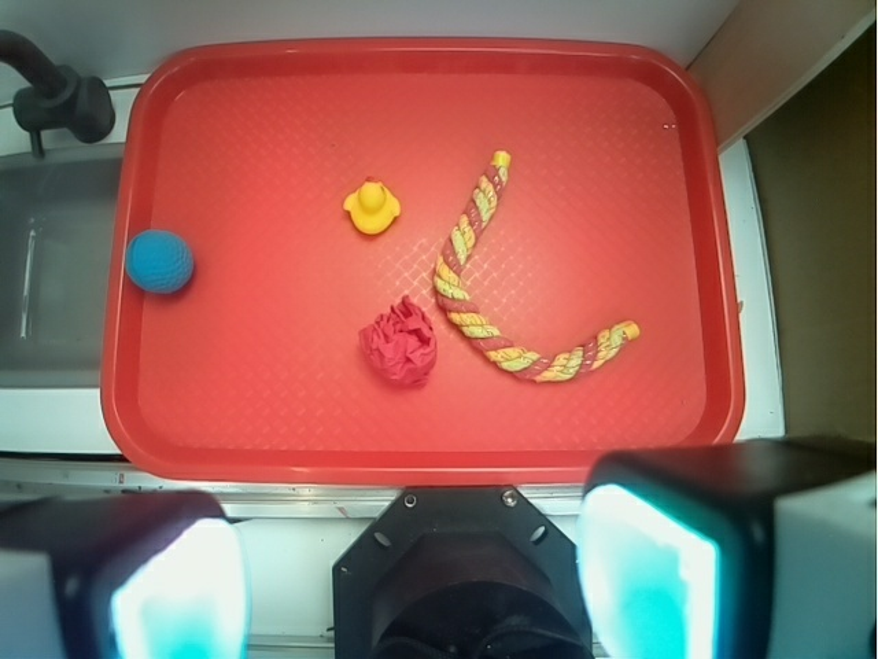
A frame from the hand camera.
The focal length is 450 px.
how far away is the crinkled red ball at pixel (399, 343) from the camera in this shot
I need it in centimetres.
Approx. 25.8 cm
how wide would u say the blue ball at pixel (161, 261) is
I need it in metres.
Approx. 0.039 m
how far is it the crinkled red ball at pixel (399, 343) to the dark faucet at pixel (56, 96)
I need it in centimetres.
Approx. 29.2 cm
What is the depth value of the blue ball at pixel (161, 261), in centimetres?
Approx. 27.2 cm
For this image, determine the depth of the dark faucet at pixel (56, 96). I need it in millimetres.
Approx. 282 mm
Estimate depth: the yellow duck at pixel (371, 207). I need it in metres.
Approx. 0.284 m
